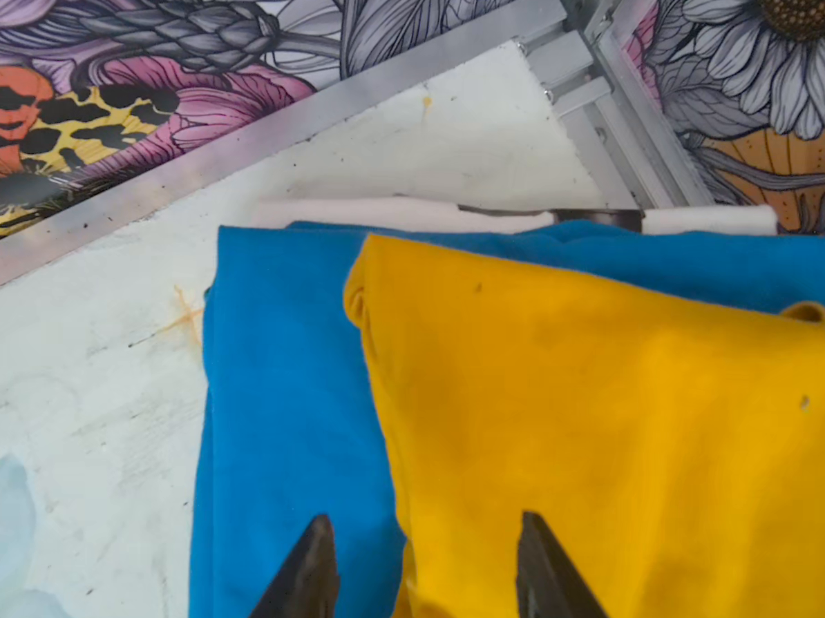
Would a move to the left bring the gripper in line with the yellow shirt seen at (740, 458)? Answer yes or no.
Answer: No.
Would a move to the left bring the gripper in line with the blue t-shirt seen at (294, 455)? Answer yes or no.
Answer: Yes.
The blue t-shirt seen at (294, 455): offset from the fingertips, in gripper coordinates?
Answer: Left by 4.4 cm, down by 3.7 cm, forward by 5.6 cm.
